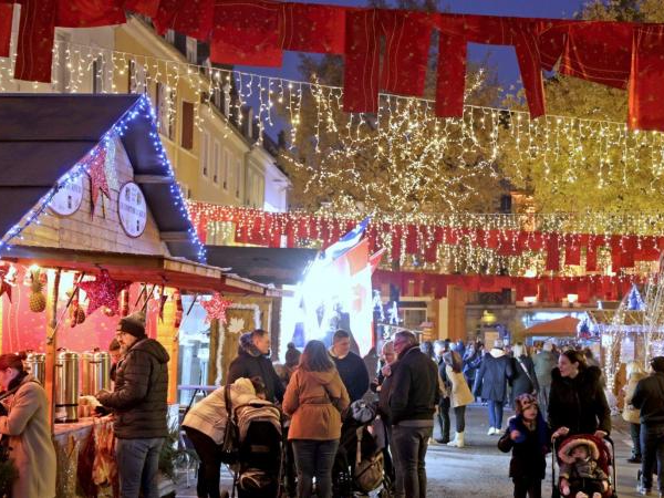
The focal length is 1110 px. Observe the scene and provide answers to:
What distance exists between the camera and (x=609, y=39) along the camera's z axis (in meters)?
12.2

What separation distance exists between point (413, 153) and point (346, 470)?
3276 cm

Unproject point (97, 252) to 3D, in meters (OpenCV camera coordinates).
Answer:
(-2.05, 0.03, 9.77)

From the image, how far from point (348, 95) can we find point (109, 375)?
4110mm

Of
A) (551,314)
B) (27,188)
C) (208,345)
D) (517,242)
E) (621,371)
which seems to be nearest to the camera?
(27,188)

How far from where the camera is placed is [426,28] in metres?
12.1

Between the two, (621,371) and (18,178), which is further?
(621,371)

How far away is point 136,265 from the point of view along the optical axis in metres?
10.1

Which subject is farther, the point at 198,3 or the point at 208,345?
the point at 208,345

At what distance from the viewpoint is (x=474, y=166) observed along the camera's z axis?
44.9 meters

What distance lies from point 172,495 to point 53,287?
9.56 ft

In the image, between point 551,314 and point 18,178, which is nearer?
point 18,178

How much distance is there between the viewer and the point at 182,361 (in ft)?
71.8

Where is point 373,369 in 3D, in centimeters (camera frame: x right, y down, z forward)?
(77, 224, 2075)

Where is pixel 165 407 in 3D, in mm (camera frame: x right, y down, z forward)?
(-1486, 1417, 9951)

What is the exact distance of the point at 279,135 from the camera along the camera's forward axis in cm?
6189

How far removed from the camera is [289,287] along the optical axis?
27.7 meters

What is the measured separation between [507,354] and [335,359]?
8837 mm

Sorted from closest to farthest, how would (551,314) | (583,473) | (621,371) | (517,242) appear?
1. (583,473)
2. (621,371)
3. (517,242)
4. (551,314)

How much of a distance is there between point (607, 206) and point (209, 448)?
898 inches

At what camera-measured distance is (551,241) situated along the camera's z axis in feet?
114

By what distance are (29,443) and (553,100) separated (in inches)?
1043

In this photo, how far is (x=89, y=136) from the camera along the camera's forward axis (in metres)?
9.82
